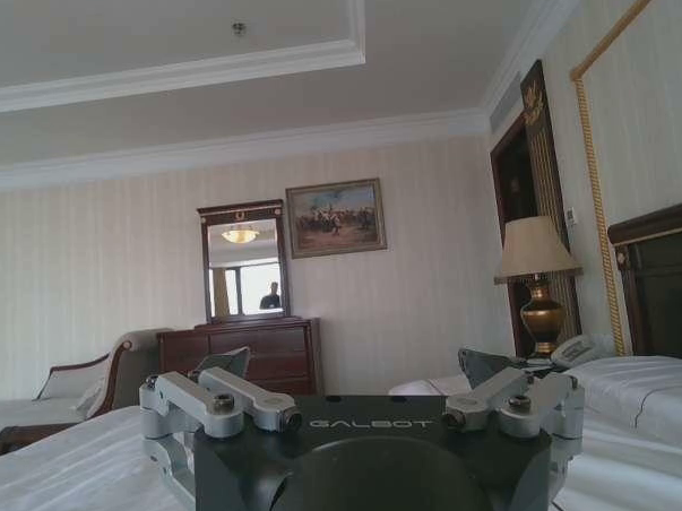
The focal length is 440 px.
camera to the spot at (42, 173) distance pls 387.9 centimetres.
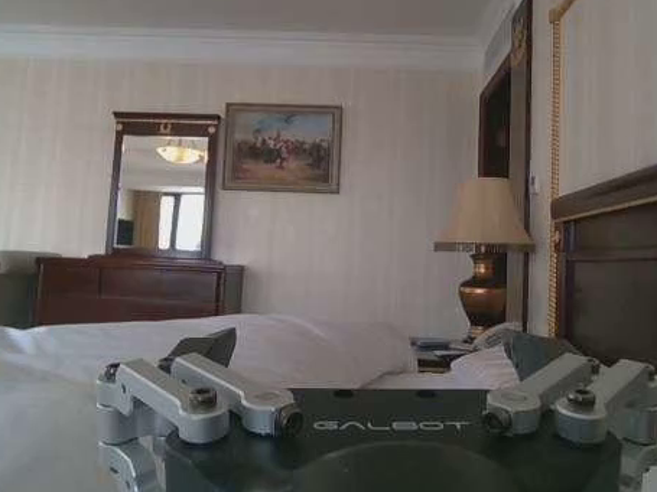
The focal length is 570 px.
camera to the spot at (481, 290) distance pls 235.3 centimetres.
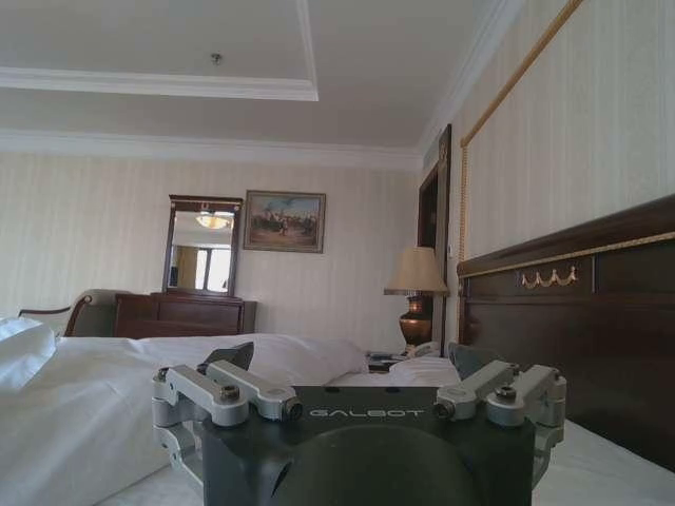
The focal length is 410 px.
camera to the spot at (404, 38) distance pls 240.0 centimetres.
